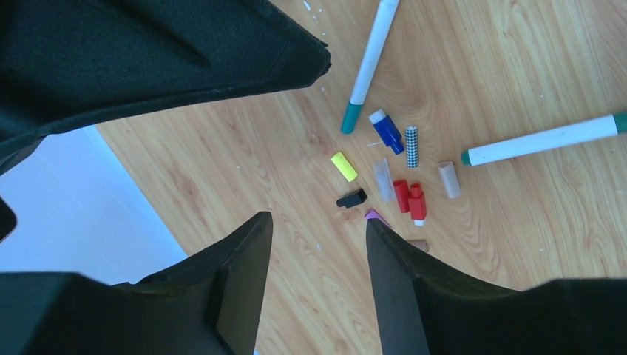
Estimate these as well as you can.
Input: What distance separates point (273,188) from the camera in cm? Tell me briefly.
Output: The distance between the lens and point (273,188) is 39.9 cm.
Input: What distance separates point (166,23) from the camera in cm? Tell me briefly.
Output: The distance between the lens and point (166,23) is 8.1 cm.
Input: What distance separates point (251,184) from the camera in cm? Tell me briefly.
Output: The distance between the lens and point (251,184) is 41.8 cm.
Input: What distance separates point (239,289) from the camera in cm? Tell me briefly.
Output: The distance between the lens and point (239,289) is 9.3 cm.
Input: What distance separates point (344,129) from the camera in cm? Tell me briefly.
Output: The distance between the lens and point (344,129) is 29.4 cm.
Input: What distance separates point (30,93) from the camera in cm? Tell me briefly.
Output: The distance between the lens and point (30,93) is 8.1 cm.
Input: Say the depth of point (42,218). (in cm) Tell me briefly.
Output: From the lens, point (42,218) is about 51.2 cm away.
